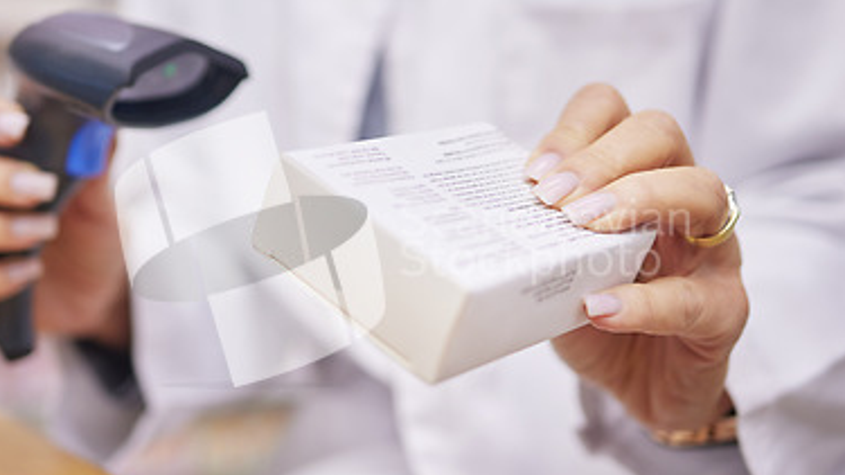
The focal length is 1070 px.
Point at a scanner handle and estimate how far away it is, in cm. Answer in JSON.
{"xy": [73, 167], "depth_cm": 47.7}
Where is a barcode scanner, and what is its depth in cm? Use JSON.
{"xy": [93, 106], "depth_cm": 40.9}
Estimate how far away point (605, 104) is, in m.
0.350
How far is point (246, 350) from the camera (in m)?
0.364
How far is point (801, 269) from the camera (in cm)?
41.8
